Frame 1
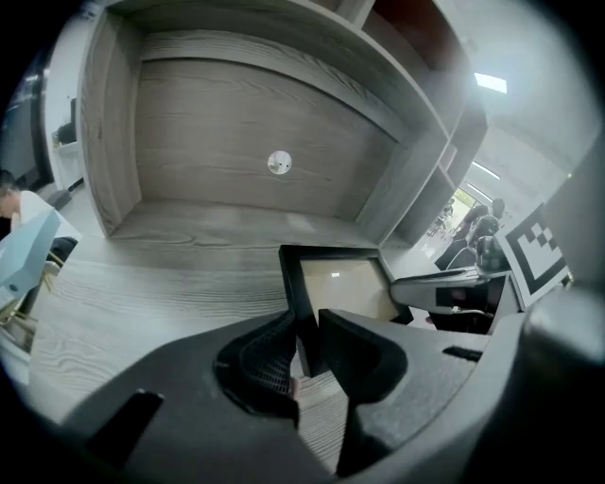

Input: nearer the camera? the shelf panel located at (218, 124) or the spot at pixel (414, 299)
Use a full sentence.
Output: Comparing how far the shelf panel located at (218, 124) and the spot at pixel (414, 299) are from the camera, the nearer is the spot at pixel (414, 299).
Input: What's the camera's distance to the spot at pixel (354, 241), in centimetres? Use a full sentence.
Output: The camera sees the spot at pixel (354, 241) at a depth of 36.6 cm.
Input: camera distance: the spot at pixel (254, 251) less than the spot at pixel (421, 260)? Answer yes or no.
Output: yes
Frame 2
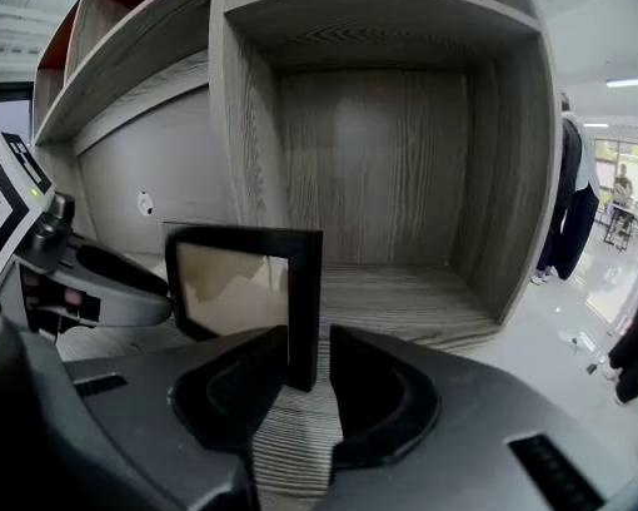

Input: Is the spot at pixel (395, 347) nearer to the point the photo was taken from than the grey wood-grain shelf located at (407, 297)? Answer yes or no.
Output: yes
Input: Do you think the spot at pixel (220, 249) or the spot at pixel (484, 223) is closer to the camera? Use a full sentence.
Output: Of the spot at pixel (220, 249) and the spot at pixel (484, 223), the lower depth value goes to the spot at pixel (220, 249).
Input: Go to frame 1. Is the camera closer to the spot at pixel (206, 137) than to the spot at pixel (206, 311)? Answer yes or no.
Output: no
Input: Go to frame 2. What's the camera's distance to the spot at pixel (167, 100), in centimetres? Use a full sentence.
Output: The spot at pixel (167, 100) appears at a camera distance of 18.3 cm.
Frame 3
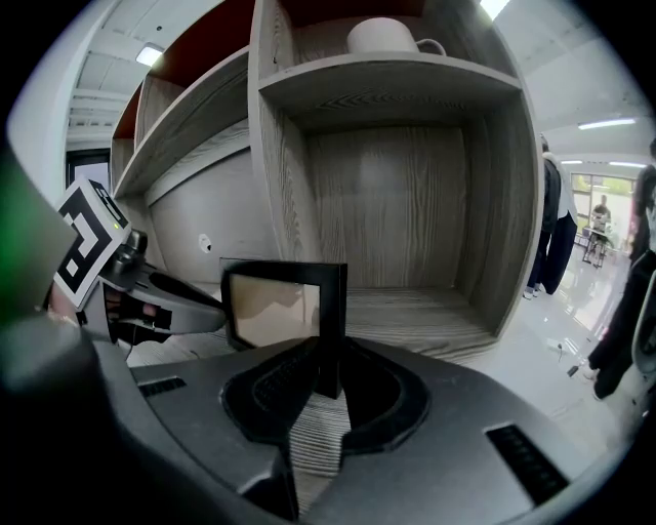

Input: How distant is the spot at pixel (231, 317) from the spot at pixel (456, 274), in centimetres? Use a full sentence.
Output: A string stretched from the spot at pixel (456, 274) to the spot at pixel (231, 317) would measure 34.4 cm.
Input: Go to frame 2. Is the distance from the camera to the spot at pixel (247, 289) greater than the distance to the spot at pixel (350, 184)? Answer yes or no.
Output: no
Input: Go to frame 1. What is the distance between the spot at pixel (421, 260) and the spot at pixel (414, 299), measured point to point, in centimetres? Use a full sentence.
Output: distance from the spot at pixel (421, 260) to the spot at pixel (414, 299) is roughly 46.0 cm
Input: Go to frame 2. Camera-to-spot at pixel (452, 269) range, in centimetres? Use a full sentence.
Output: The distance between the lens and the spot at pixel (452, 269) is 24.9 cm.
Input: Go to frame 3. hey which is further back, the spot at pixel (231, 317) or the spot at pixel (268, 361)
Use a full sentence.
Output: When the spot at pixel (231, 317) and the spot at pixel (268, 361) are compared by camera distance, the farther is the spot at pixel (231, 317).
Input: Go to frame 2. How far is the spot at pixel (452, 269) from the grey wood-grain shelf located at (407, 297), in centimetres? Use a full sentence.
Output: The 3D distance between the spot at pixel (452, 269) and the grey wood-grain shelf located at (407, 297) comes to 10.6 cm.
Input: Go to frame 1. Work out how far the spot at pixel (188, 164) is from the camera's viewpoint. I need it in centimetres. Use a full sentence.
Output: The spot at pixel (188, 164) lies at roughly 21.9 cm from the camera.
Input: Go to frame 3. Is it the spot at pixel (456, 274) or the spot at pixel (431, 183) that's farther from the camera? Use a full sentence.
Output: As for the spot at pixel (456, 274) and the spot at pixel (431, 183), the farther away is the spot at pixel (456, 274).
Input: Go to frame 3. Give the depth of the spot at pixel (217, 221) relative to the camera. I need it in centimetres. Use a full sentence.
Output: The spot at pixel (217, 221) is at a depth of 29.8 cm.
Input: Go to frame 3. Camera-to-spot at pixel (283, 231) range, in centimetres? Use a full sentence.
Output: The spot at pixel (283, 231) appears at a camera distance of 14.4 cm.
